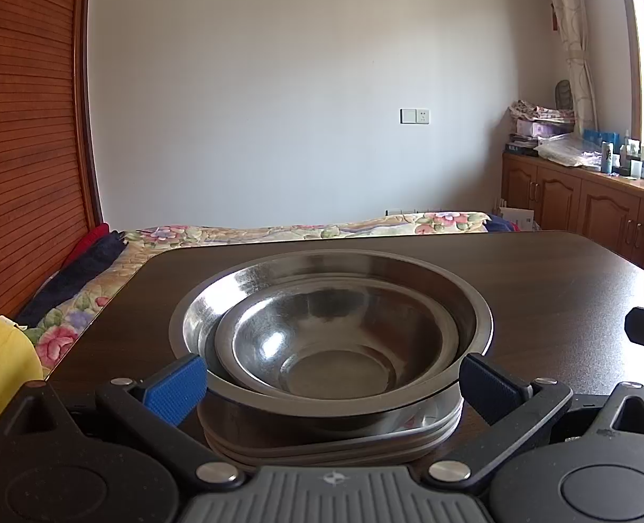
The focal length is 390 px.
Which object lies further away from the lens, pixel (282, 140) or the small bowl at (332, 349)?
pixel (282, 140)
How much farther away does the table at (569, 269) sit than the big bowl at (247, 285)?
17 centimeters
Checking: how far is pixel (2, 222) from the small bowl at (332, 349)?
92 centimeters
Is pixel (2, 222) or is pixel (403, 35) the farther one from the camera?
pixel (403, 35)
